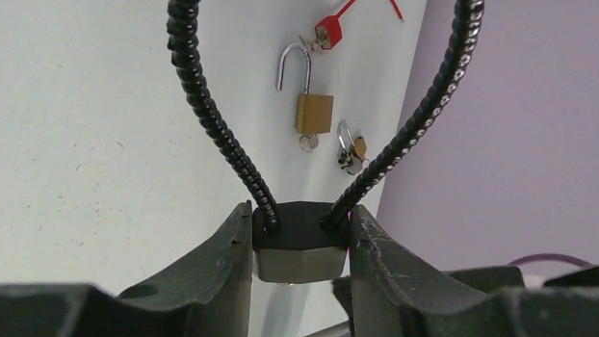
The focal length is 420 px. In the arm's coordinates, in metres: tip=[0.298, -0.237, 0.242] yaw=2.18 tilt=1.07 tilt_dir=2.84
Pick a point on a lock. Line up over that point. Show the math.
Lock: pixel (314, 109)
Spot straight below the gripper: (305, 215)
Error right in the picture ≈ 0.322 m
Error up in the picture ≈ -0.031 m (as if seen from straight overhead; perspective puts the point's pixel above the landing spot)
Picture right, in the arm's axes = (cos(yaw), sin(yaw)) = (cos(2.18), sin(2.18)) = (-0.572, 0.820)
Picture up, in the arm's axes = (-sin(yaw), cos(yaw)) = (-0.820, -0.572)
Move = error right * picture right + error up * picture up = 0.322 * (-0.572, 0.820) + (-0.031) * (-0.820, -0.572) = (-0.159, 0.282) m
Goal = tip + move = (0.298, -0.237) + (-0.159, 0.282) = (0.139, 0.045) m
Length of the move = sqrt((-0.159)^2 + 0.282^2) = 0.324 m
Already lined up (within 0.02 m)? 0.324 >= 0.02, so no
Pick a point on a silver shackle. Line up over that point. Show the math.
Silver shackle: pixel (294, 45)
Spot straight below the gripper: (305, 215)
Error right in the picture ≈ 0.298 m (as if seen from straight overhead; perspective puts the point's pixel left of the landing spot)
Error up in the picture ≈ 0.048 m
Picture right, in the arm's axes = (cos(yaw), sin(yaw)) = (cos(2.18), sin(2.18)) = (-0.572, 0.820)
Picture up, in the arm's axes = (-sin(yaw), cos(yaw)) = (-0.820, -0.572)
Move = error right * picture right + error up * picture up = 0.298 * (-0.572, 0.820) + 0.048 * (-0.820, -0.572) = (-0.210, 0.217) m
Goal = tip + move = (0.298, -0.237) + (-0.210, 0.217) = (0.088, -0.020) m
Length of the move = sqrt((-0.210)^2 + 0.217^2) = 0.302 m
Already lined up (within 0.02 m)? 0.302 >= 0.02, so no
